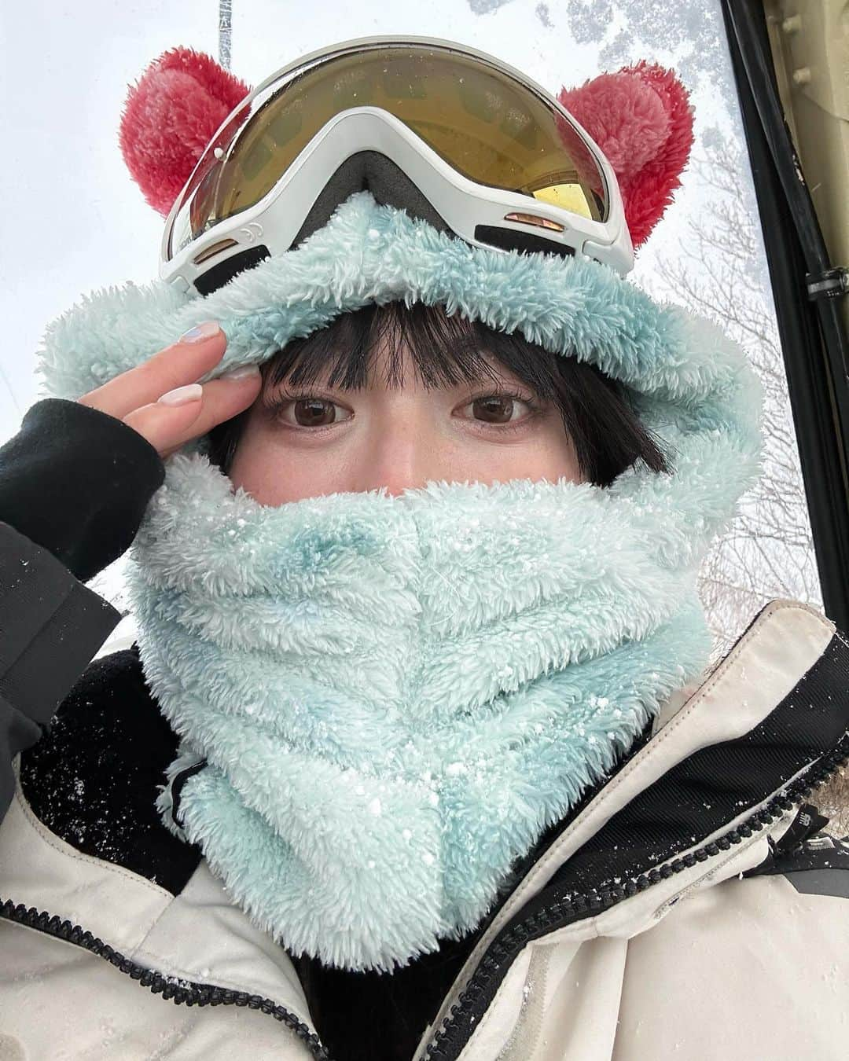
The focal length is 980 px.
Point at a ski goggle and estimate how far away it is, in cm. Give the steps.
Pixel: (421, 136)
Opposite edges: (196, 167), (600, 152)
Apparent size = sqrt((600 - 196)**2 + (167 - 152)**2) = 404 px
Physical size ~ 14.6 cm
Depth = focal length * physical size / apparent size = 980 * 14.6 / 404 = 35.4 cm
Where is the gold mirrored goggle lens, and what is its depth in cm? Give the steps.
Pixel: (427, 105)
Opposite edges: (207, 150), (573, 127)
Apparent size = sqrt((573 - 207)**2 + (150 - 127)**2) = 367 px
Physical size ~ 13.4 cm
Depth = focal length * physical size / apparent size = 980 * 13.4 / 367 = 35.8 cm
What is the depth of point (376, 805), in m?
0.271
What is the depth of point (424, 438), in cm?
32.2
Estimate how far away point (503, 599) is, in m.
0.290
